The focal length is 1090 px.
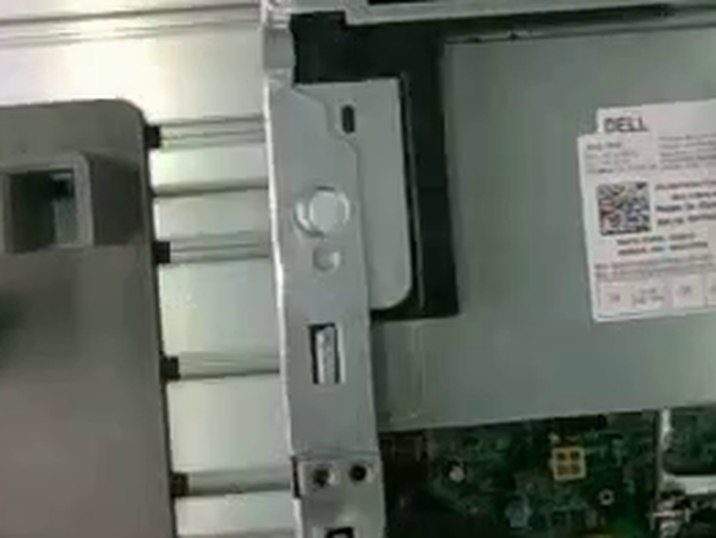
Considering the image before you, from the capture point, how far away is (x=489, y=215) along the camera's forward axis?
218mm

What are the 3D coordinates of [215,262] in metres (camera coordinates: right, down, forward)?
(-0.049, -0.003, 0.377)

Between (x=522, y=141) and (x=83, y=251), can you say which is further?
(x=83, y=251)

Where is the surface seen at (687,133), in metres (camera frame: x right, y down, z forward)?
(0.066, -0.027, 0.217)

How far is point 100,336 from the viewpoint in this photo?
1.222ft

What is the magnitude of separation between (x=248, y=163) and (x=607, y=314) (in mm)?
184

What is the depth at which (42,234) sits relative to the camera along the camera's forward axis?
349 mm

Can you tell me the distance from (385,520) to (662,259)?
0.245 feet

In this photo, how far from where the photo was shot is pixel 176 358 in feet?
1.25

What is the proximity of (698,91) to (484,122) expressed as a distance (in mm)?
44

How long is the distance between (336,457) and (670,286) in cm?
7.5

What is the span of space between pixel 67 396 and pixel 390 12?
0.22 m

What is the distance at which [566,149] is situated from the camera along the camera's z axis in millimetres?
217

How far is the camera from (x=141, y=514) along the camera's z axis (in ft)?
1.24

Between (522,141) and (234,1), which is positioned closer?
(522,141)

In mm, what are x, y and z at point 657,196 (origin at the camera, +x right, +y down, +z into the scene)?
(60, -15, 218)

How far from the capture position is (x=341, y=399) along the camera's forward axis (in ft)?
0.68

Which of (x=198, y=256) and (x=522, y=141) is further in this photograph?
(x=198, y=256)

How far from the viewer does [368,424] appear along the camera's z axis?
20.8cm

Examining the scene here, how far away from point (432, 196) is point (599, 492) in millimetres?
191

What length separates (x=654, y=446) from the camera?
0.36m
